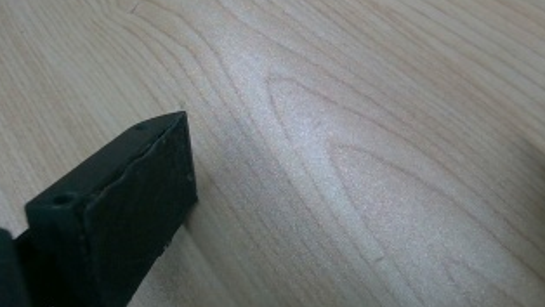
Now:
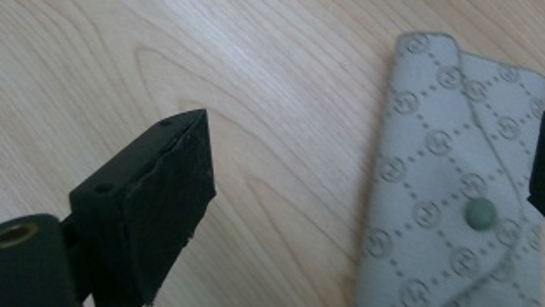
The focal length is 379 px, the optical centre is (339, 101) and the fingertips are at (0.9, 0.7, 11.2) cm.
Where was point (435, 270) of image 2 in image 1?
out of view
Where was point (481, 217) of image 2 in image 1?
out of view
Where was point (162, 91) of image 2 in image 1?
[304, 131]
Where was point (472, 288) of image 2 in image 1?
out of view
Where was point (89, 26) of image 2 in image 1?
[210, 55]
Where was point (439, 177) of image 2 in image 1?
out of view
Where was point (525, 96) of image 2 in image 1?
out of view
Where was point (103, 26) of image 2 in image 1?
[227, 54]
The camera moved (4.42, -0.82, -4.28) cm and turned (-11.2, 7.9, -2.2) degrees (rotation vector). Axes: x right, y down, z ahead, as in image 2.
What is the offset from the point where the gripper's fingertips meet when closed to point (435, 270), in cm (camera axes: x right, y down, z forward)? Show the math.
Match in image 1: out of view, so can't triangulate
Estimated depth ~ 11.4 cm
Right of the camera = (x - centre x) * depth / focal length = (435 - 339) * 11.4 / 379 = 2.9 cm
Down from the camera = (y - centre y) * depth / focal length = (270 - 101) * 11.4 / 379 = 5.1 cm
Offset = (right, down, depth) - fingertips = (2.9, 5.1, 11.4) - (0.9, 0.7, 11.2) = (2.0, 4.4, 0.2) cm
Between the fingers? no
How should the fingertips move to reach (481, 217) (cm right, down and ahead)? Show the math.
Match in image 1: out of view, so can't triangulate
Estimated depth ~ 12.0 cm
Right of the camera = (x - centre x) * depth / focal length = (481 - 339) * 12.0 / 379 = 4.5 cm
Down from the camera = (y - centre y) * depth / focal length = (217 - 101) * 12.0 / 379 = 3.7 cm
Offset = (right, down, depth) - fingertips = (4.5, 3.7, 12.0) - (0.9, 0.7, 11.2) = (3.6, 3.0, 0.8) cm
Between the fingers? no
